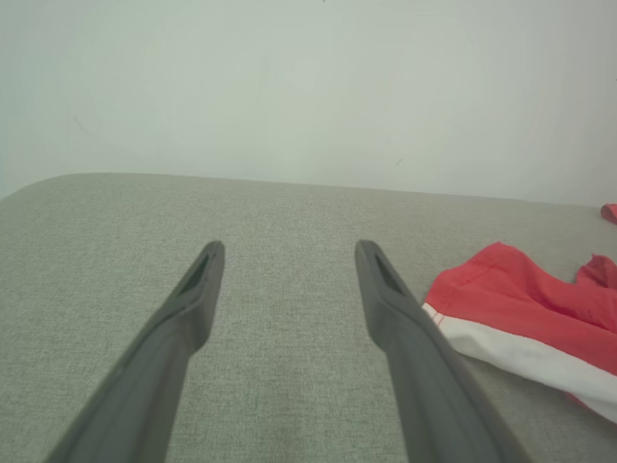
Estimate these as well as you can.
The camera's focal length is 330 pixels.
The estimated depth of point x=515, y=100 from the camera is 0.632 m.
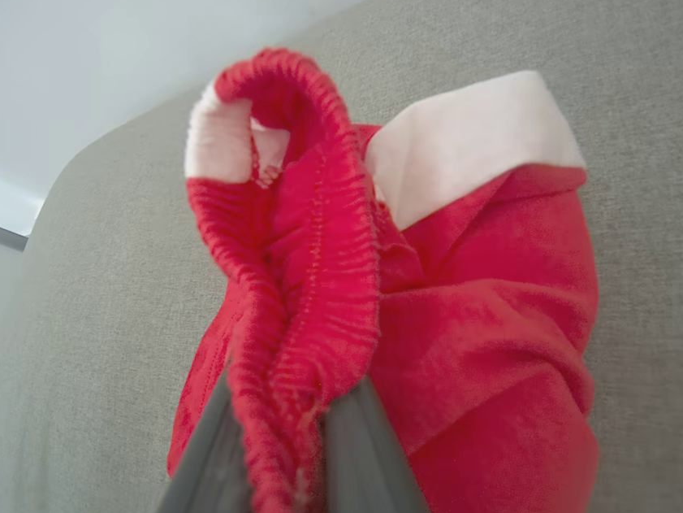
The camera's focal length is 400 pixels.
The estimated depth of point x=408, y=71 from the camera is 0.246 m.
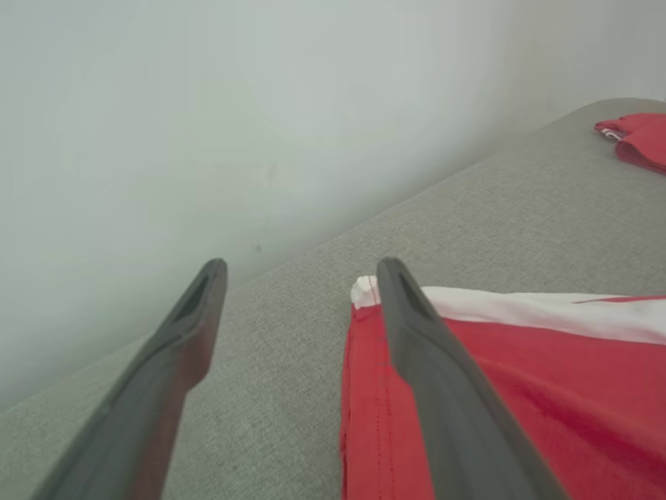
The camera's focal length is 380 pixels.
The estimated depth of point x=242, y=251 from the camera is 0.417 m.
